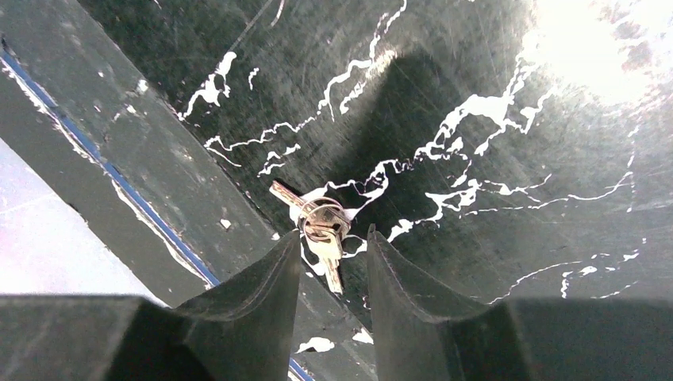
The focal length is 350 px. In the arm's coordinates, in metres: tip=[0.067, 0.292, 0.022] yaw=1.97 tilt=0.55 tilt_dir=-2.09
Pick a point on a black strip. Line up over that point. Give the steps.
Black strip: at (157, 152)
Going straight down, the gripper lands at: (336, 232)
Gap right in the picture ≈ -0.099 m
Gap up in the picture ≈ 0.025 m
Picture right, in the arm's axes = (cos(yaw), sin(yaw)) = (cos(1.97), sin(1.97)) = (-0.389, 0.921)
Picture up, in the arm's axes = (-sin(yaw), cos(yaw)) = (-0.921, -0.389)
Move = gap right * picture right + gap up * picture up = -0.099 * (-0.389, 0.921) + 0.025 * (-0.921, -0.389) = (0.015, -0.101) m
Target = tip + move = (0.067, 0.292) + (0.015, -0.101) = (0.082, 0.191) m
Length of the move = sqrt(0.015^2 + (-0.101)^2) = 0.102 m
Lined up already (within 0.02 m)? 0.102 >= 0.02, so no
